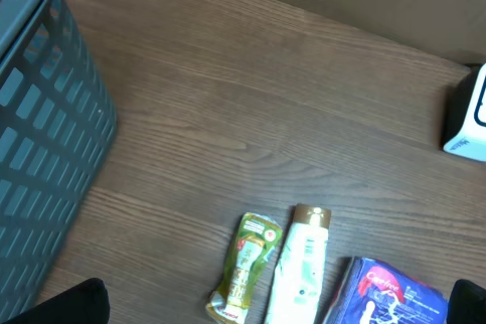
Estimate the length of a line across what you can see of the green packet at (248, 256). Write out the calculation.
Actual size: about 13.6 cm
Opposite edges: (219, 323), (266, 217)
Size in the image = sqrt((266 - 219)^2 + (323 - 217)^2) = 116 px
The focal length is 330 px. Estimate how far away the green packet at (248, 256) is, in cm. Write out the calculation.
Distance from the camera = focal length * actual size / size in the image = 330 * 13.6 / 116 = 38.7 cm
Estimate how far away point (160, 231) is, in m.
0.433
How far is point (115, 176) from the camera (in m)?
0.442
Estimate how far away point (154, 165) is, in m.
0.451
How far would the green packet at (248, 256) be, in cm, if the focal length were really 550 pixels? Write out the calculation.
Distance from the camera = focal length * actual size / size in the image = 550 * 13.6 / 116 = 64.5 cm
